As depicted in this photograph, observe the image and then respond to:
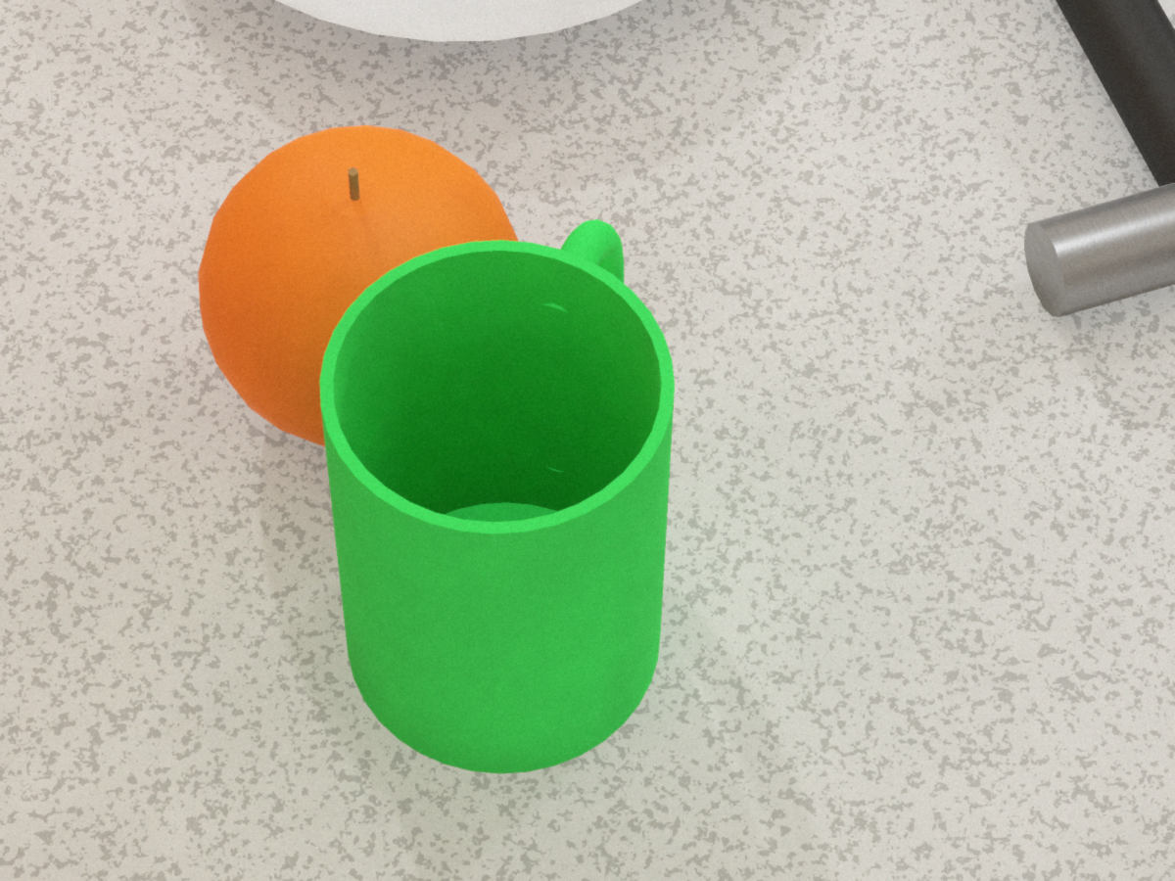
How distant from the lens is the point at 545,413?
79.3cm

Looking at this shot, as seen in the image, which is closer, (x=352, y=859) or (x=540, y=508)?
(x=352, y=859)

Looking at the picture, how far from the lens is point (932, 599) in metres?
0.821

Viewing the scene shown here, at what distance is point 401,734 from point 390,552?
8.8 centimetres

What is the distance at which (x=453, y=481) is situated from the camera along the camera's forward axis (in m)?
0.817

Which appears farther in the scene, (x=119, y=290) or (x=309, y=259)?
(x=119, y=290)

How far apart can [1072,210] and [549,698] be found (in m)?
0.213

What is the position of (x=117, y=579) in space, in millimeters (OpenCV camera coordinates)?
(-121, 36, 822)

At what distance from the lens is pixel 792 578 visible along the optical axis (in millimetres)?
824

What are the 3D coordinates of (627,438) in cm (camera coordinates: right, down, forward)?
(1.0, -0.1, 77.5)

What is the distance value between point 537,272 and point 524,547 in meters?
0.075

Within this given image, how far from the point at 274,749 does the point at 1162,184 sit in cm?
29.1

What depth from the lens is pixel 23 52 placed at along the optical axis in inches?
36.12

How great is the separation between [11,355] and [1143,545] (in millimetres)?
305

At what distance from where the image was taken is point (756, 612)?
32.21 inches

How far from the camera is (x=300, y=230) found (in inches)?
31.07

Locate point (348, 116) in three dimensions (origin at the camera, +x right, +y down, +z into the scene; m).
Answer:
(-0.068, -0.092, 0.906)

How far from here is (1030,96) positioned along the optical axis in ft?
2.992

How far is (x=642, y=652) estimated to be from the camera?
2.565 feet

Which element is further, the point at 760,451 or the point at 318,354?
the point at 760,451

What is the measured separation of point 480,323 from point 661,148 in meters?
0.156
